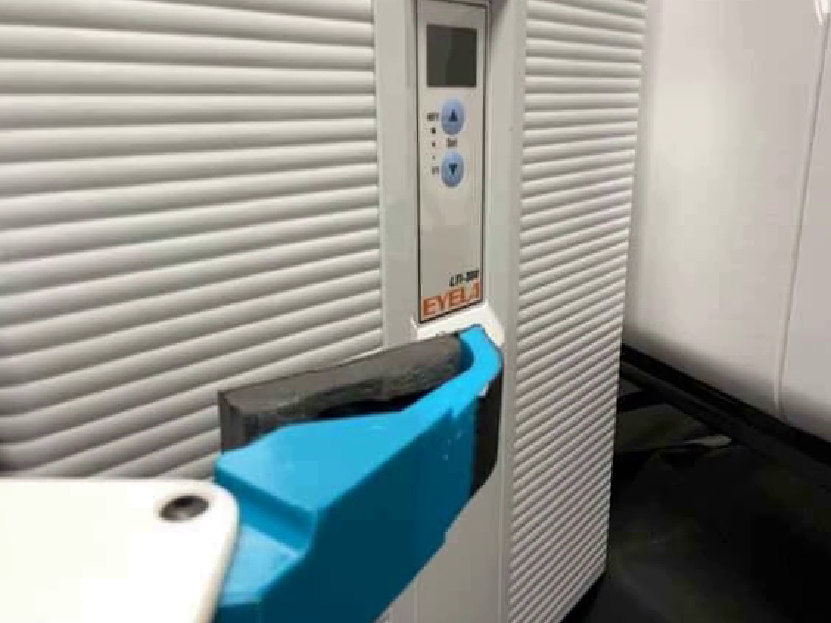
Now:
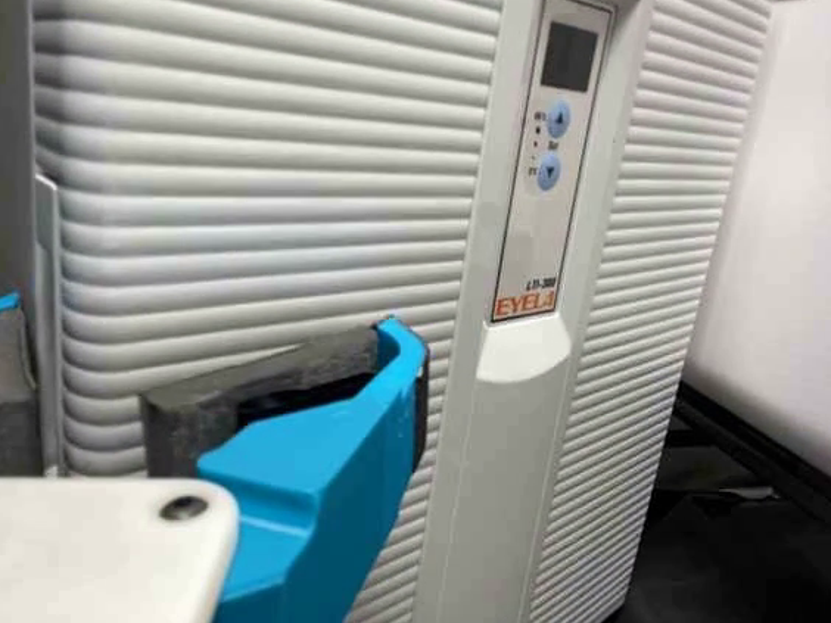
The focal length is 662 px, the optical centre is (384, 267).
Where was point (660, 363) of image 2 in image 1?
[598, 333]
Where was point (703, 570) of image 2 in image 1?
[677, 525]
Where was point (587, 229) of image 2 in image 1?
[500, 217]
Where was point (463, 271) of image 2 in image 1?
[381, 279]
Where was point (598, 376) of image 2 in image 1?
[538, 356]
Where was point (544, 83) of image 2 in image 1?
[430, 84]
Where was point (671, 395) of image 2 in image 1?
[614, 362]
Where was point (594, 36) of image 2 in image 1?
[473, 32]
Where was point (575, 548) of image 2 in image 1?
[545, 527]
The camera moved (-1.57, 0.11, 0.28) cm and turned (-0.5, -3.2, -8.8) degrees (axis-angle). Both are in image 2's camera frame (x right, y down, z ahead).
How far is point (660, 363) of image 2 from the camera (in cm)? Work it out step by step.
Same point in image 1: (598, 333)
Lens distortion: small
Without the rotation = (598, 333) rotated by (0.5, 3.2, 8.8) degrees = (627, 364)
Parallax in x = 627 - 660 = -33 px
Pixels from centre = 627 - 384 = 243 px
Depth = (focal length · move right - pixels from centre · move ahead) / parallax = (662 · (-1.57) - 243 · 0.28) / (-33) = (-1039.34 - 68.04) / (-33) = -1107.38 / (-33) = 33.6 cm
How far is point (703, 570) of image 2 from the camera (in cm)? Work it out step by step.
Same point in image 1: (677, 525)
Lens distortion: small
Without the rotation = (677, 525) rotated by (0.5, 3.2, 8.8) degrees = (677, 570)
Parallax in x = 677 - 703 = -26 px
Pixels from centre = 677 - 384 = 293 px
Depth = (focal length · move right - pixels from centre · move ahead) / parallax = (662 · (-1.57) - 293 · 0.28) / (-26) = (-1039.34 - 82.04) / (-26) = -1121.38 / (-26) = 43.1 cm
